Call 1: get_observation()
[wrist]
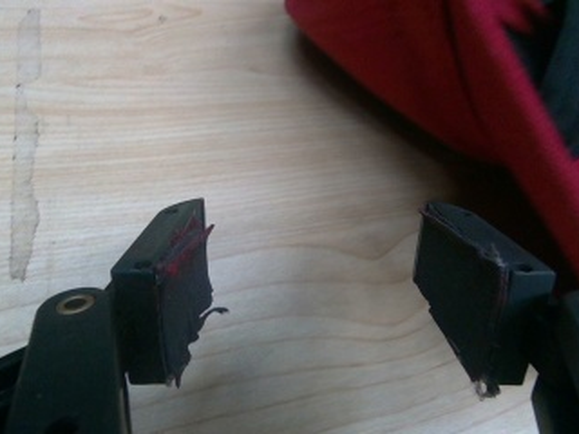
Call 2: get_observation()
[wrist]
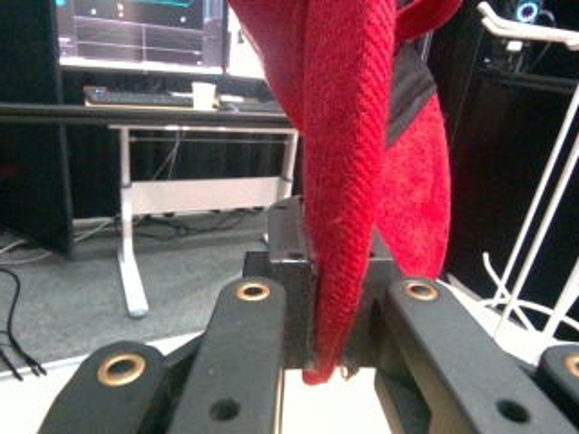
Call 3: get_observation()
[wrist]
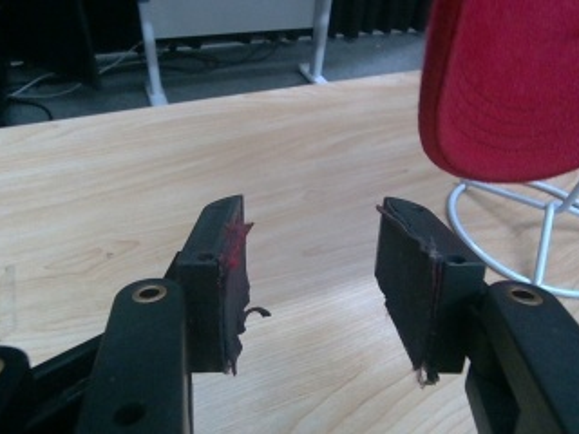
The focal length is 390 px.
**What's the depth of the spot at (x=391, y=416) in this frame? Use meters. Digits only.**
0.208

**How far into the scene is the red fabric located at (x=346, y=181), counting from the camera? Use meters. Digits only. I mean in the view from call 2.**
0.075

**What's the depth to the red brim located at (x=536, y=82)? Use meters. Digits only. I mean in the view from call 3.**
0.144

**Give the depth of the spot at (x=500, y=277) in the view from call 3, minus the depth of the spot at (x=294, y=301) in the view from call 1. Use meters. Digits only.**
0.153

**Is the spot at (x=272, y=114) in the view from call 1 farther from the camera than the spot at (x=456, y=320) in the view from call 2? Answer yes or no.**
yes

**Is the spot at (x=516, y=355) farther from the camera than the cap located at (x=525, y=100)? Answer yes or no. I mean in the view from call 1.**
no

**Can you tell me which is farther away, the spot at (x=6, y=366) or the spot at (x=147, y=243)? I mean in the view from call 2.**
spot at (x=147, y=243)

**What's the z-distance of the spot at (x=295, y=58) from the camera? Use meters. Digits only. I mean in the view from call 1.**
0.202

